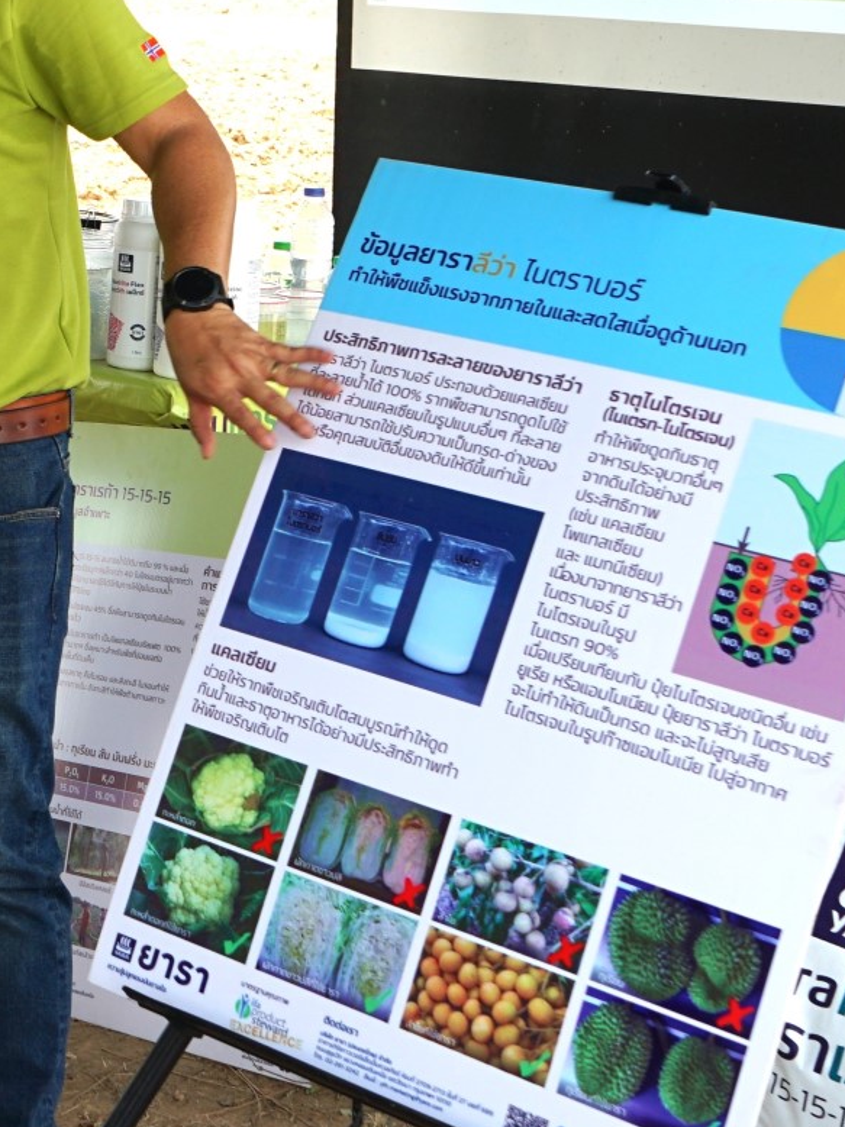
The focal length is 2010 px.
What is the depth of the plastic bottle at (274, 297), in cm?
318.3
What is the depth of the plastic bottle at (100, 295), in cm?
312.9
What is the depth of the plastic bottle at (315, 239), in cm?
326.8
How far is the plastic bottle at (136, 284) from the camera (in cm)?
298.6
